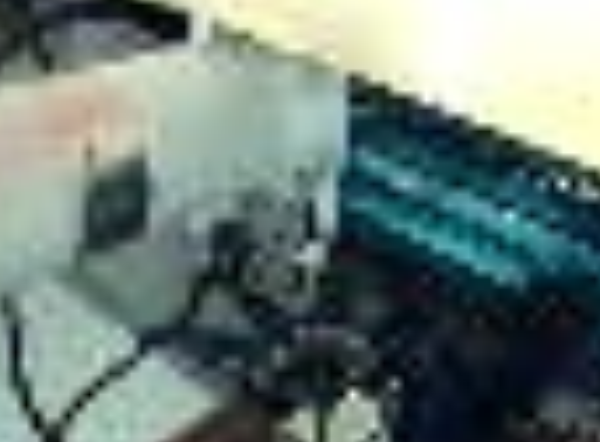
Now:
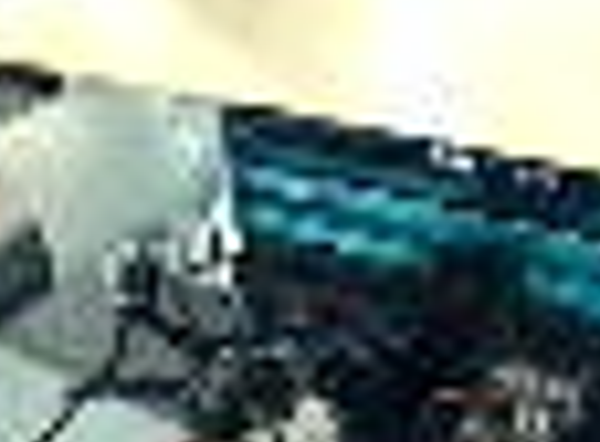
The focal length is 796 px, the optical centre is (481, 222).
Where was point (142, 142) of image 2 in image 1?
[264, 99]
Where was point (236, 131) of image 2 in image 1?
[359, 111]
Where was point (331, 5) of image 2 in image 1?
[486, 9]
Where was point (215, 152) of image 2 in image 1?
[335, 126]
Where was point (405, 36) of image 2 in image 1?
[553, 54]
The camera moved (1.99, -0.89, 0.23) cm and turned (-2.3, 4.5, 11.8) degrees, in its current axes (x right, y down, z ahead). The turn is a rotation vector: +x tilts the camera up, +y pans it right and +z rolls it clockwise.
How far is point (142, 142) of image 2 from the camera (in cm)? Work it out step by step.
In image 1: (264, 99)
Lens distortion: too large to triangulate
Estimated depth ≈ 42.9 cm
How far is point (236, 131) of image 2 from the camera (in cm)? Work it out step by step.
In image 1: (359, 111)
Lens distortion: too large to triangulate
Estimated depth ≈ 45.6 cm
